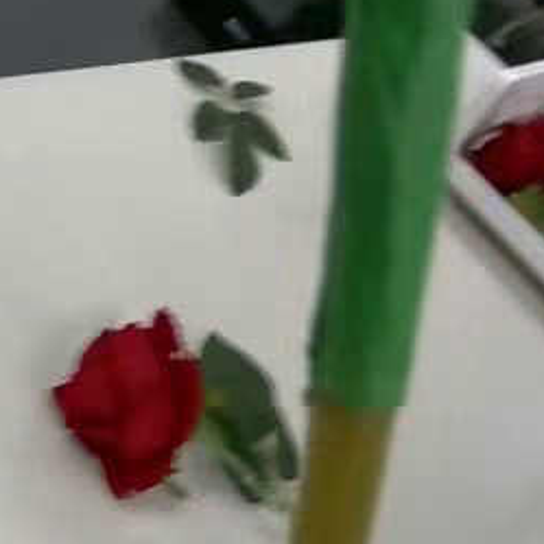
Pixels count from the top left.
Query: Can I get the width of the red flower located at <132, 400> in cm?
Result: 7.0
